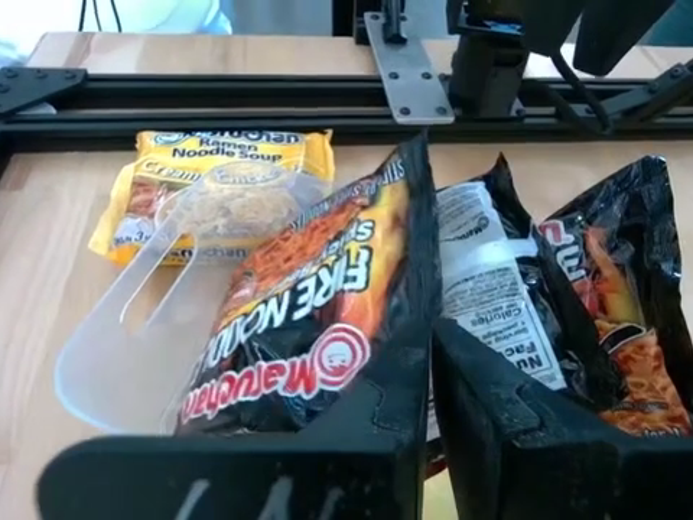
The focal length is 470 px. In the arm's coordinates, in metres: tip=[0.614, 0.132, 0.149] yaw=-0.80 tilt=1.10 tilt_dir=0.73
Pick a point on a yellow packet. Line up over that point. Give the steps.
Yellow packet: at (221, 149)
Going straight down, the gripper lands at: (390, 516)
Error right in the image: about -0.116 m
Error up in the image: about 0.205 m
Image right, in the arm's axes = (cos(yaw), sin(yaw)) = (cos(-0.80), sin(-0.80)) = (0.697, -0.717)
Image up, in the arm's axes = (-sin(yaw), cos(yaw)) = (0.717, 0.697)
Move = error right * image right + error up * image up = -0.116 * (0.697, -0.717) + 0.205 * (0.717, 0.697) = (0.066, 0.226) m
Goal = tip + move = (0.614, 0.132) + (0.066, 0.226) = (0.680, 0.358) m
Length of the move = sqrt(0.066^2 + 0.226^2) = 0.235 m
Lined up before moving (within 0.02 m)? 0.235 >= 0.02, so no
